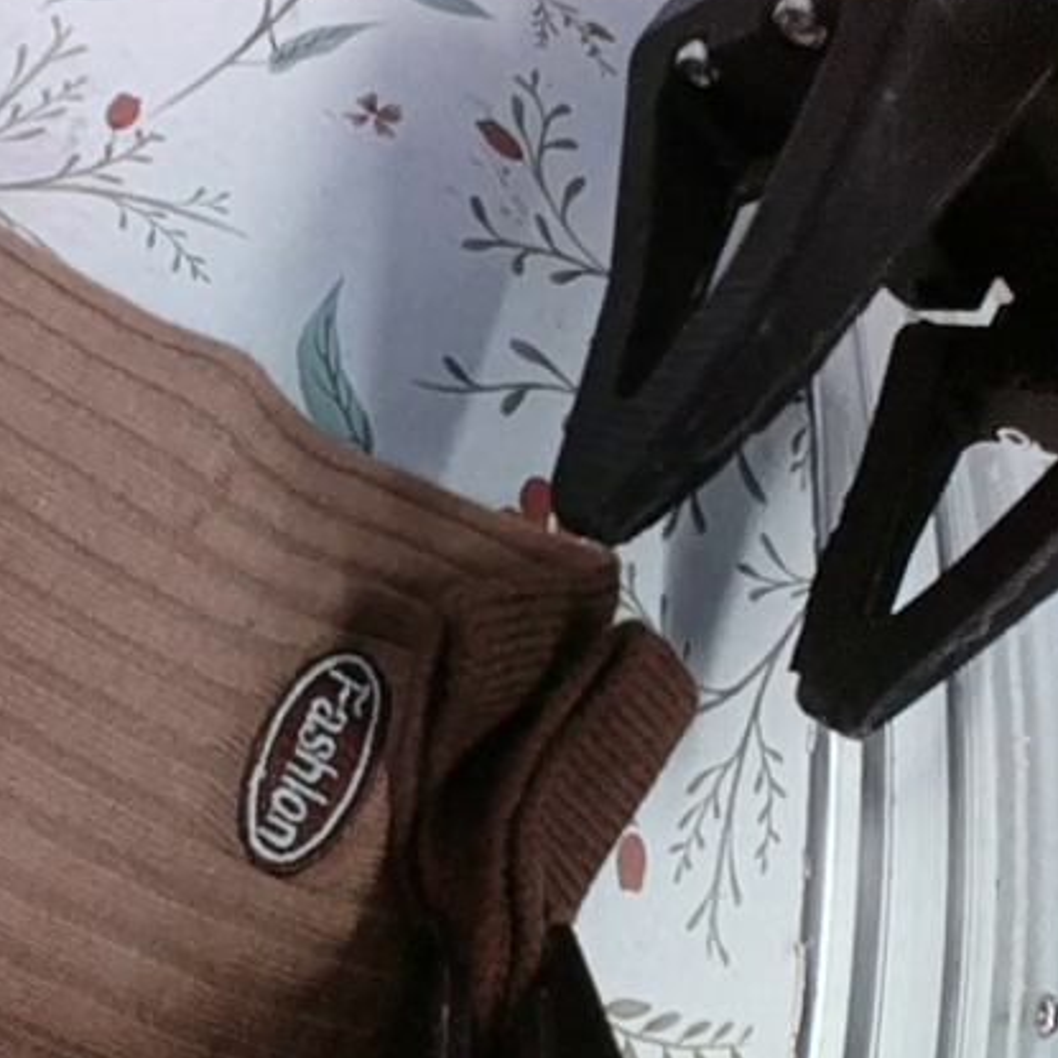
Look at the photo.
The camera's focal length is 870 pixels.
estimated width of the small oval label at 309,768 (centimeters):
1.3
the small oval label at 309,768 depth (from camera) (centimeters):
9.2
